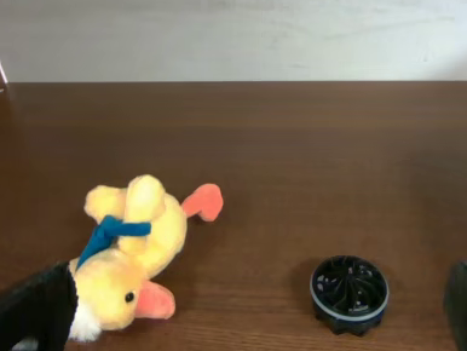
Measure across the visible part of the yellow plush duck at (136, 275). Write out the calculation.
True span ≈ 9.9 cm
Endpoints: (124, 327), (159, 181)
Span in the image = √((159 − 124)² + (327 − 181)²) = 150 px
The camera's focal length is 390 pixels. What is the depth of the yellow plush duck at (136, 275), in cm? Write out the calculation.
Distance from the camera = focal length × true span / span in the image = 390 × 9.9 / 150 = 25.7 cm
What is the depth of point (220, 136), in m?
0.492
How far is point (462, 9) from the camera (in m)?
0.541
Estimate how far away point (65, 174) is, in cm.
43.8
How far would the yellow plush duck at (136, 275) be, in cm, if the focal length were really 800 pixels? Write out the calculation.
Distance from the camera = focal length × true span / span in the image = 800 × 9.9 / 150 = 52.8 cm
